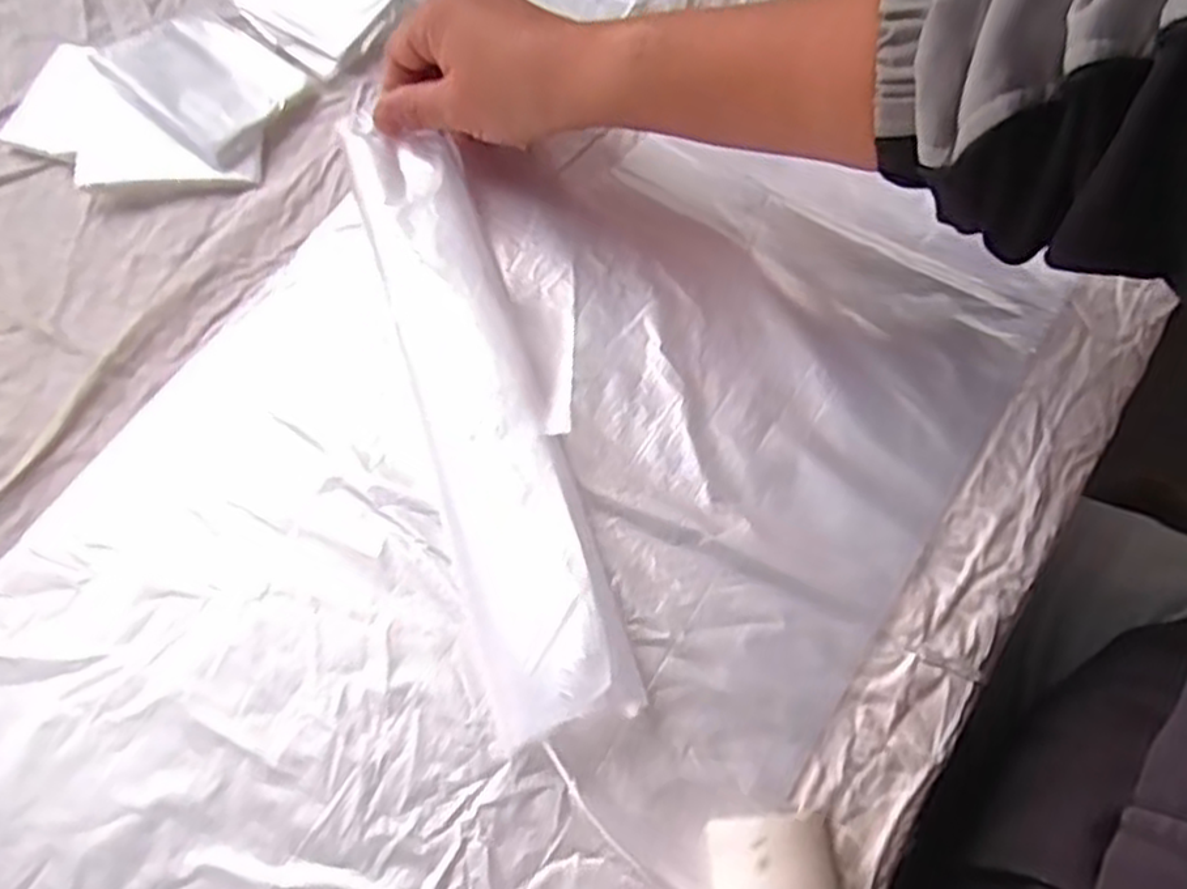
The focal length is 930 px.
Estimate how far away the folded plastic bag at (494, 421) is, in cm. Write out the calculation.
Edges: (371, 88), (564, 725)
Physical span ≈ 27.2 cm
Span in pixels = √((564 - 371)² + (725 - 88)²) = 666 px
Distance from the camera = focal length × physical span / span in pixels = 930 × 27.2 / 666 = 38.0 cm
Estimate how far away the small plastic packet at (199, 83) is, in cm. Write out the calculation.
Edges: (104, 46), (242, 160)
Physical span ≈ 8.8 cm
Span in pixels = √((242 - 104)² + (160 - 46)²) = 179 px
Distance from the camera = focal length × physical span / span in pixels = 930 × 8.8 / 179 = 45.7 cm
